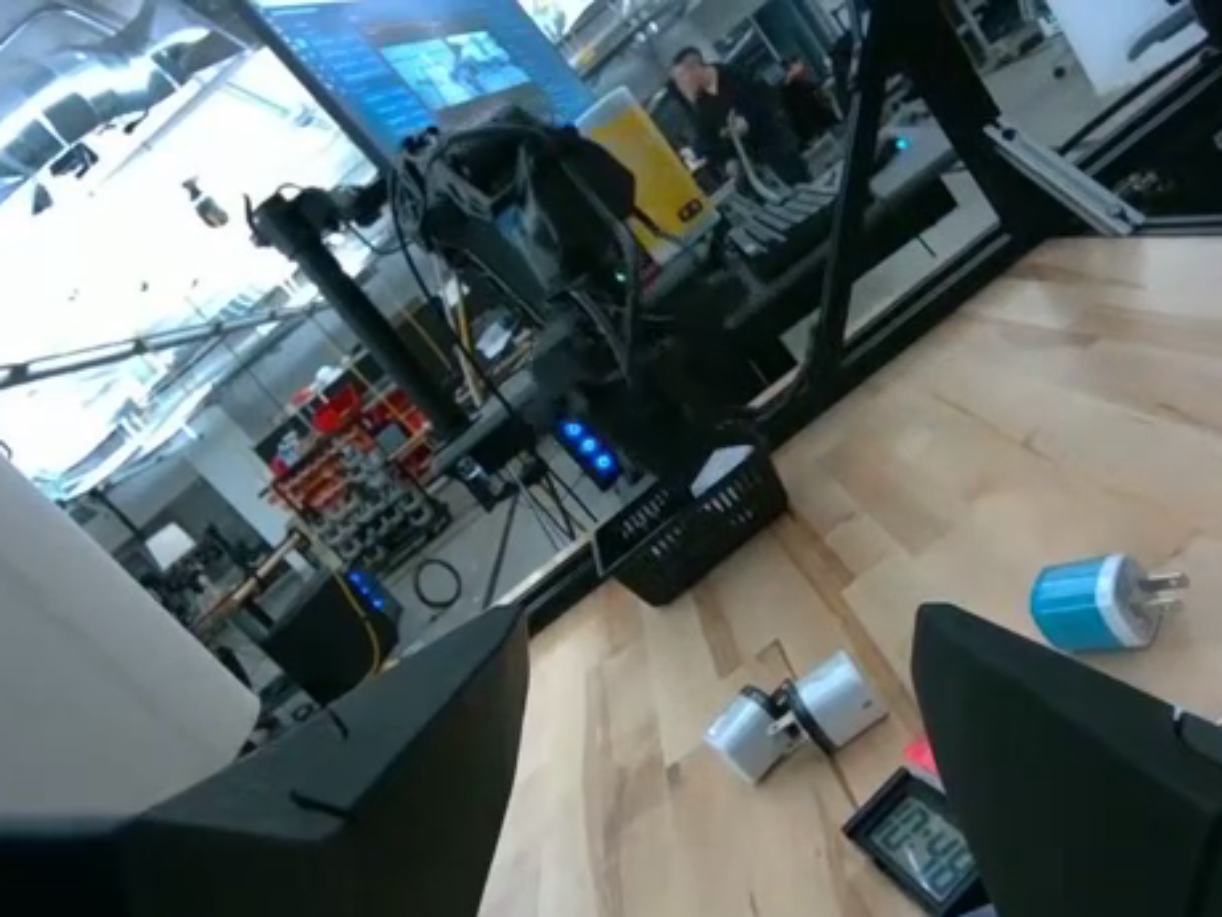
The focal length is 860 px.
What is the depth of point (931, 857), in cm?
28.6
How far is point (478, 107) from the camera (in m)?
1.176
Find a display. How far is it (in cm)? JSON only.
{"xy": [412, 64], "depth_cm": 108.5}
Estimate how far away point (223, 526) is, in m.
3.995
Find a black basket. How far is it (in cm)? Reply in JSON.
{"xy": [671, 534], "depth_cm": 61.6}
